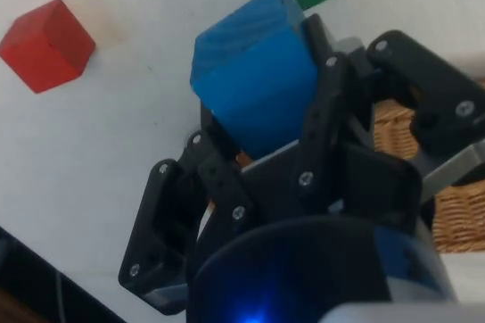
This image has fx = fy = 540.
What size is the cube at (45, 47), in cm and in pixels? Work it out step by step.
Actual span: about 7.1 cm
Edge pixels: (21, 16), (71, 80)
Apparent span = sqrt((71 - 21)^2 + (80 - 16)^2) = 81 px
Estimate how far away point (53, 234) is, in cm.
70.3
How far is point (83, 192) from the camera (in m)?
0.632
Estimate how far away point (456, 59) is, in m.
0.446
